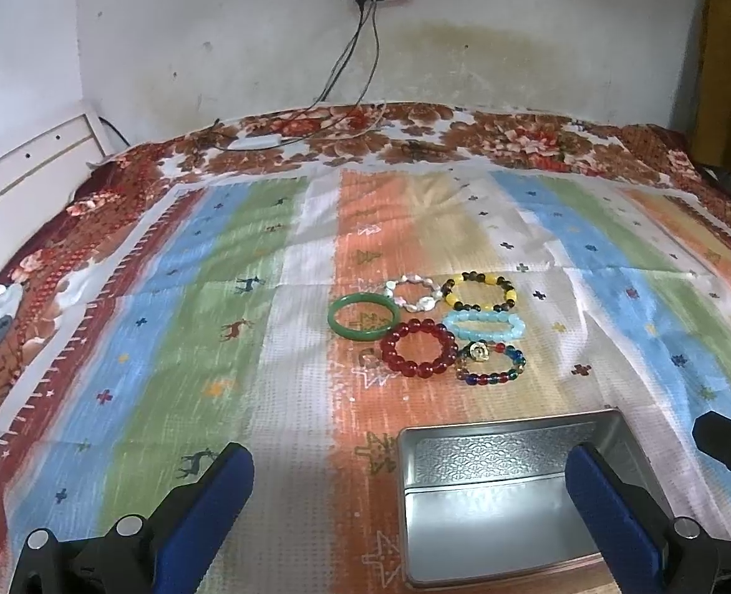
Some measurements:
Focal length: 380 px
Is the surface at x=554, y=135 out past 600 millimetres from the camera? Return a boolean.
Answer: true
Please identify which of the surface at x=443, y=432 and the surface at x=362, y=95 is nearest the camera.
Answer: the surface at x=443, y=432
So how much further back is the surface at x=663, y=132 than the surface at x=542, y=208, then? Roughly is fine. Write numbers in words.
Answer: three hundred one millimetres
Estimate the camera's range to the surface at x=522, y=62. Roughly is fine. Write numbers in words.
Answer: nine hundred fifty-six millimetres
Looking at this photo, what's the depth of the surface at x=578, y=75? Roughly is fine. Write numbers in words.
Answer: nine hundred sixty millimetres
Estimate the real-world distance between the surface at x=522, y=62 and the surface at x=554, y=135. Roughly is fine. Write numbers in words.
Answer: two hundred seventy millimetres
